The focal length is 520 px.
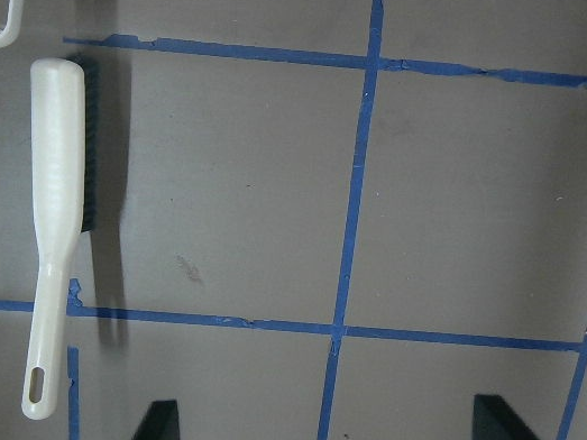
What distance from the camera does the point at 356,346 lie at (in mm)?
494

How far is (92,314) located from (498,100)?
405mm

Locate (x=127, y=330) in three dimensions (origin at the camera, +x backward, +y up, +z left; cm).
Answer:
(-48.3, -10.3, 15.5)

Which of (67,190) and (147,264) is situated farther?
(147,264)

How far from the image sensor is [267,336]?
1.604 ft

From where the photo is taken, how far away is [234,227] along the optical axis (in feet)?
1.512

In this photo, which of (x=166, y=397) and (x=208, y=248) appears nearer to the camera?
(x=208, y=248)

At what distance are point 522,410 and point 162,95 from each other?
45.2 cm

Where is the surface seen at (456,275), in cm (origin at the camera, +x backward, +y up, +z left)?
(-47.9, -5.1, -14.8)

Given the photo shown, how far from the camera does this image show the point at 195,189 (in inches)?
17.75

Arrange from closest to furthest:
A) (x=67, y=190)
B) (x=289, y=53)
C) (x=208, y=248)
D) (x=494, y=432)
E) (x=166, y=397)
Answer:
(x=494, y=432) < (x=67, y=190) < (x=289, y=53) < (x=208, y=248) < (x=166, y=397)

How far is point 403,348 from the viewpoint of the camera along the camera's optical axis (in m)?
0.496

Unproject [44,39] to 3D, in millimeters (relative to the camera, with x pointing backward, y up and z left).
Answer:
(-417, 145, 200)

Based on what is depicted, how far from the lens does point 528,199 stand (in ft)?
1.516

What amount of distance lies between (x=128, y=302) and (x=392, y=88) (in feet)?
0.985

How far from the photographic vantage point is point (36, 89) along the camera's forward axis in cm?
37.8

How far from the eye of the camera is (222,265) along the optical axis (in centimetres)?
46.9

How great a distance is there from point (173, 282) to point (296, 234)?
12.1cm

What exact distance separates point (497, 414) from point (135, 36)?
0.390 meters

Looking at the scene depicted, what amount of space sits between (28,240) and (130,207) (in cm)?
9.8

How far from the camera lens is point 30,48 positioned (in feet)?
1.372

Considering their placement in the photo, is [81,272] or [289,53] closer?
[289,53]

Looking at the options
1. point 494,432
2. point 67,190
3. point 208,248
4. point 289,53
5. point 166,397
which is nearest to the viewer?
point 494,432
